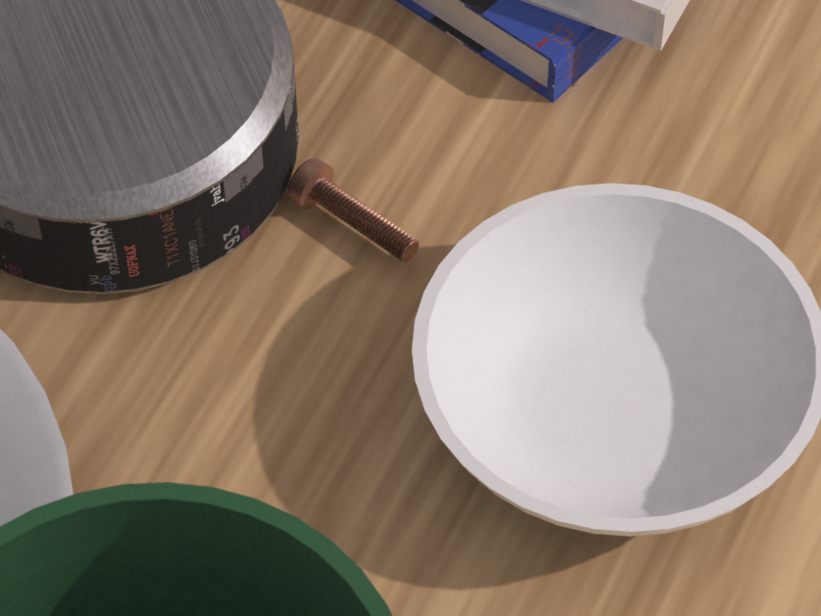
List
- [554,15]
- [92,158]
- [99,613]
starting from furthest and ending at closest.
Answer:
[554,15]
[92,158]
[99,613]

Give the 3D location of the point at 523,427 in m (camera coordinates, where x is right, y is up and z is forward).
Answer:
(0.024, -0.025, 0.509)

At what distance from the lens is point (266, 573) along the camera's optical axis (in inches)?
15.21

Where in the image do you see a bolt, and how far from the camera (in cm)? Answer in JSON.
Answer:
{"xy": [347, 208], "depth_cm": 53.8}

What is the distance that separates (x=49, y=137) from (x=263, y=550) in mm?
163

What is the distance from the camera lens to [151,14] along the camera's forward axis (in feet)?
1.75

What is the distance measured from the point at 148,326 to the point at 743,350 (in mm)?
129

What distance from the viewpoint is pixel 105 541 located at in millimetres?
383

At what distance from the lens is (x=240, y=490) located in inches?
19.90

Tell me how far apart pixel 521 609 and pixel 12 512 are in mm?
104

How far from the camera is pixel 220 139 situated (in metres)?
0.51

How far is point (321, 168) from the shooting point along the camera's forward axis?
21.26 inches

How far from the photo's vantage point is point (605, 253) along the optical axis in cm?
52.4

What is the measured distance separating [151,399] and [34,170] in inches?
2.16

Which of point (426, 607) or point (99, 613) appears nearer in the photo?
point (99, 613)

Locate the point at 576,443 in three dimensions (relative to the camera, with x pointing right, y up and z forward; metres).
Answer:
(0.035, -0.028, 0.507)

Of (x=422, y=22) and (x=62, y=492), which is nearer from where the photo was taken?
(x=62, y=492)

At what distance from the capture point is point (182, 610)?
15.94 inches
